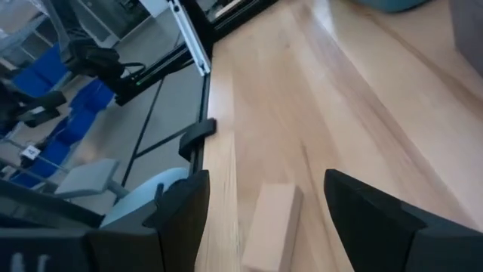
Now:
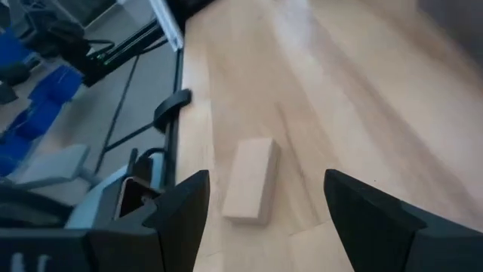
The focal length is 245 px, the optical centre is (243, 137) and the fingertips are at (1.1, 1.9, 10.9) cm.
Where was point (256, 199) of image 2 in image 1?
[277, 249]
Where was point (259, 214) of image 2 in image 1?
[281, 267]
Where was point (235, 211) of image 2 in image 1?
[257, 263]
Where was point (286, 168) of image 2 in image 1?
[309, 216]
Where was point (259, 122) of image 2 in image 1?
[282, 164]
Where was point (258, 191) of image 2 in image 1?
[280, 243]
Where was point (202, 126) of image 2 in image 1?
[226, 160]
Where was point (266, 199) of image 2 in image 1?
[287, 250]
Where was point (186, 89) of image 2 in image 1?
[211, 118]
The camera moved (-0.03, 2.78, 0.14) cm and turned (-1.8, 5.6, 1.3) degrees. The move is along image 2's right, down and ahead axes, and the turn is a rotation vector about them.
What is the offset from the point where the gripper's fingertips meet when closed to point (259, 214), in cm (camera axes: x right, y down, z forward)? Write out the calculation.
Match in image 1: (281, 267)
Lens distortion: small
Corrected for the turn = (281, 267) rotated by (1.8, -5.6, -1.3) degrees = (259, 255)
Shift in y = 255 - 214 = 41 px
Pixels from centre = 255 - 137 = 118 px
Depth = (focal length * move down - pixels from centre * move ahead) / shift = (245 * 2.78 - 118 * 0.14) / 41 = (681.1 - 16.52) / 41 = 664.58 / 41 = 16.2 cm
Right of the camera = (x - centre x) * depth / focal length = (259 - 243) * 16.2 / 245 = 1.1 cm
Down from the camera = (y - centre y) * depth / focal length = (214 - 137) * 16.2 / 245 = 5.1 cm
From the fingertips = (right, down, depth) - fingertips = (1.1, 5.1, 16.2) - (1.1, 1.9, 10.9) = (0.0, 3.2, 5.3) cm
Between the fingers? no
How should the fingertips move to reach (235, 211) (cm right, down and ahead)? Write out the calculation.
Match in image 1: (257, 263)
Lens distortion: small
Corrected for the turn = (257, 263) rotated by (1.8, -5.6, -1.3) degrees = (236, 253)
Shift in y = 253 - 211 = 42 px
Pixels from centre = 253 - 137 = 116 px
Depth = (focal length * move down - pixels from centre * move ahead) / shift = (245 * 2.78 - 116 * 0.14) / 42 = (681.1 - 16.24) / 42 = 664.86 / 42 = 15.8 cm
Right of the camera = (x - centre x) * depth / focal length = (235 - 243) * 15.8 / 245 = -0.5 cm
Down from the camera = (y - centre y) * depth / focal length = (211 - 137) * 15.8 / 245 = 4.8 cm
From the fingertips = (right, down, depth) - fingertips = (-0.5, 4.8, 15.8) - (1.1, 1.9, 10.9) = (-1.6, 2.9, 4.9) cm
Between the fingers? no
